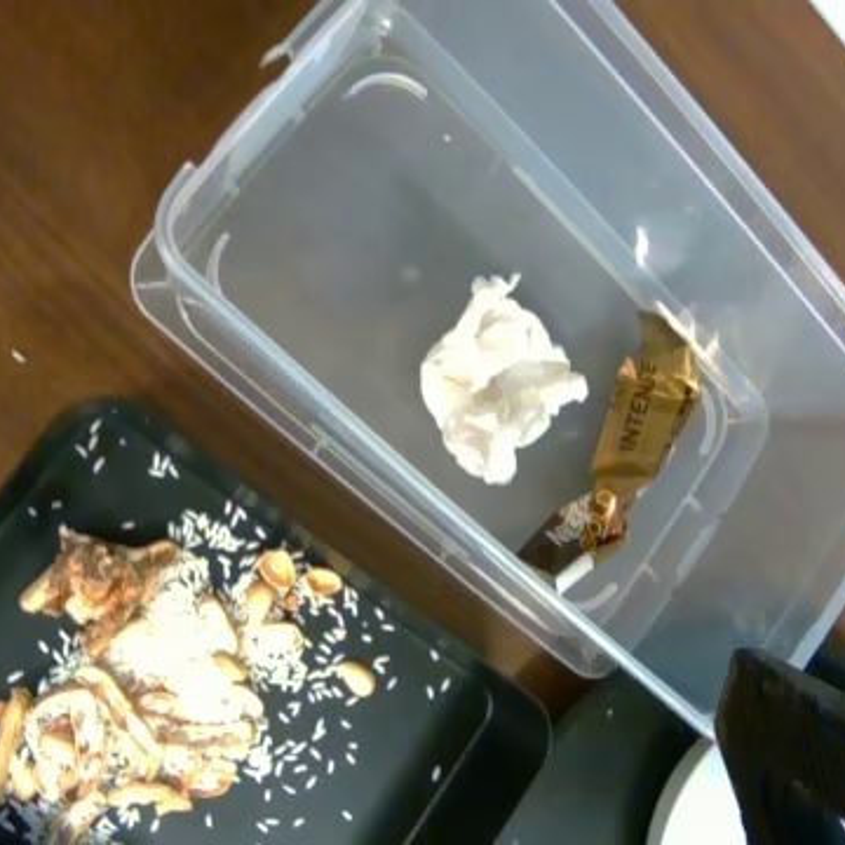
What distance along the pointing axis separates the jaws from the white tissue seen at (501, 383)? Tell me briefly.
Roughly 24.9 cm ahead of the tips.
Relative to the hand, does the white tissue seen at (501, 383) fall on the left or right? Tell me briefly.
The answer is right.
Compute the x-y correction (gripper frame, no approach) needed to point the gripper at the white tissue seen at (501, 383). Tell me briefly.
Move 6.7 cm right and 6.4 cm down.
